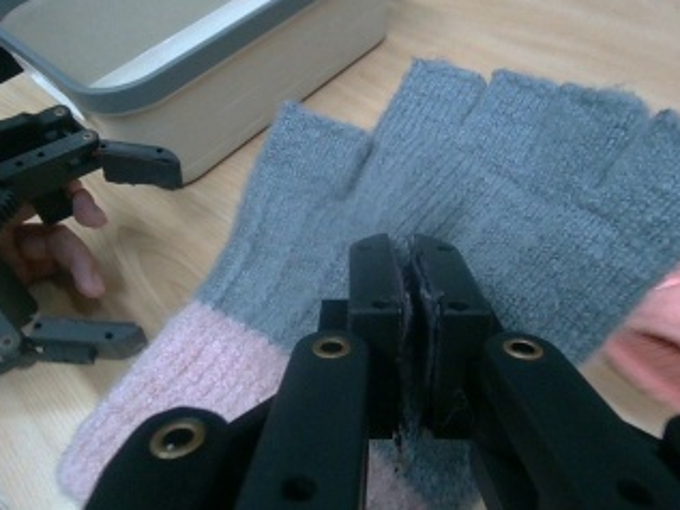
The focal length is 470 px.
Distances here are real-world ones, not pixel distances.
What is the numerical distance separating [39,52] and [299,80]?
0.693 feet

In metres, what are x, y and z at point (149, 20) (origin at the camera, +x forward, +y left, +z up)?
(0.423, 0.172, 0.213)

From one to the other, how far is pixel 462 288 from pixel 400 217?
3.0cm

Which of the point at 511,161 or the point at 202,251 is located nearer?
the point at 511,161

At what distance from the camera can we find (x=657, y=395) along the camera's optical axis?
0.211 m

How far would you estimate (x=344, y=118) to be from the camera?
0.355m

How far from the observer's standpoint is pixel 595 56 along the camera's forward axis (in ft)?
1.193

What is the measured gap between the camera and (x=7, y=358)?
18.3cm

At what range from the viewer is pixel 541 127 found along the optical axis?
0.334 feet

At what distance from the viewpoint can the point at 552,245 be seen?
0.093m

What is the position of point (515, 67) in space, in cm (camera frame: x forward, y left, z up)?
(36.7, -14.1, 15.0)

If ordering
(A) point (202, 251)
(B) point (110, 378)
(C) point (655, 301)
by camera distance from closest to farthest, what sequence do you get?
(C) point (655, 301), (B) point (110, 378), (A) point (202, 251)

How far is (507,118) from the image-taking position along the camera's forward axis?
107 mm

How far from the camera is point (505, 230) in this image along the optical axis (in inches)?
3.83

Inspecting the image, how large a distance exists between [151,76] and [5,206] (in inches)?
4.11

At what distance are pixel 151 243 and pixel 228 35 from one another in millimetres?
140

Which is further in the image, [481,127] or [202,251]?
[202,251]

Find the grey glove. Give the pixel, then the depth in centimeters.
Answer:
(500, 178), 10.1 centimeters
